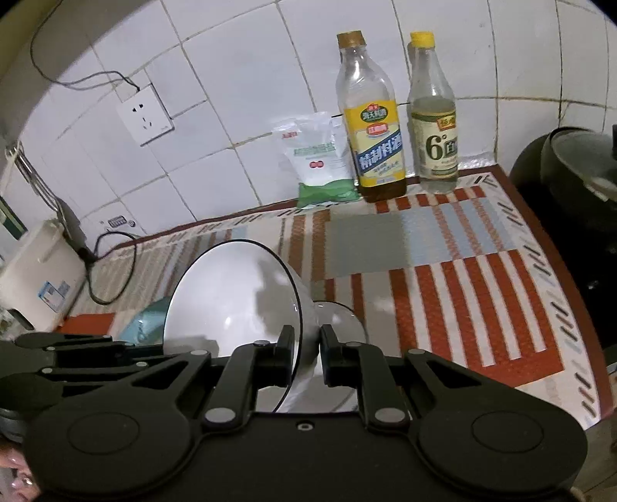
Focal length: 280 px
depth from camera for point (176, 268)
Approximately 49.3 cm
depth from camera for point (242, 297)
Approximately 18.7 cm
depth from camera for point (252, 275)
Approximately 18.1 cm
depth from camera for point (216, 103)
Approximately 38.6 cm
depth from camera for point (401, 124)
Approximately 39.4 cm
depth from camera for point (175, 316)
Approximately 17.6 cm
